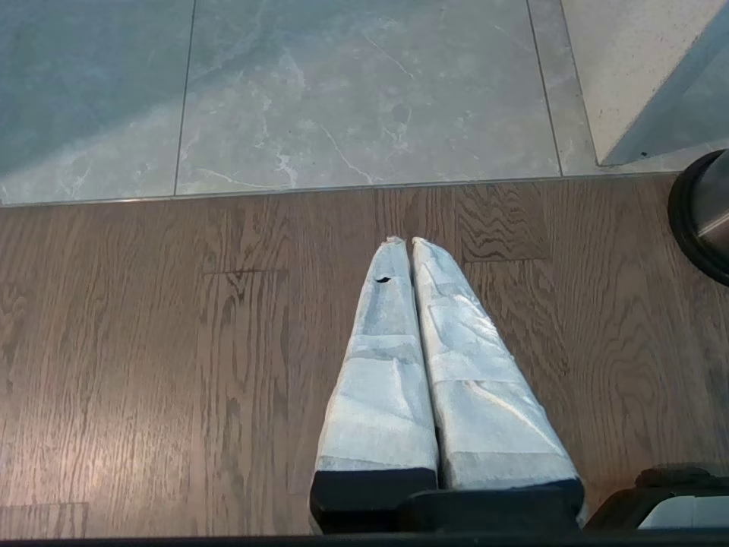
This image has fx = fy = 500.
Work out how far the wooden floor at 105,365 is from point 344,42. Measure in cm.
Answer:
That's roughly 67.1cm.
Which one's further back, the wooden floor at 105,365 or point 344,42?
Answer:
point 344,42
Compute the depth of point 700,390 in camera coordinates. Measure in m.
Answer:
It's about 0.674m away.
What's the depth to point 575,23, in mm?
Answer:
Approximately 867mm.
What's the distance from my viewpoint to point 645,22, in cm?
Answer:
64.3cm.
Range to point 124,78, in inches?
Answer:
Close to 34.5in.
